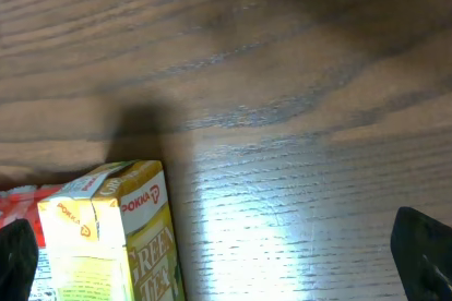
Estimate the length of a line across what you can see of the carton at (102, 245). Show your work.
Physical span ~ 6.1 cm
Edges: (50, 254), (173, 233)
Apparent span = sqrt((173 - 50)**2 + (254 - 233)**2) = 125 px
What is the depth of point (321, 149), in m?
0.169
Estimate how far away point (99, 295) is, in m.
0.147
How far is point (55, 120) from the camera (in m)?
0.206
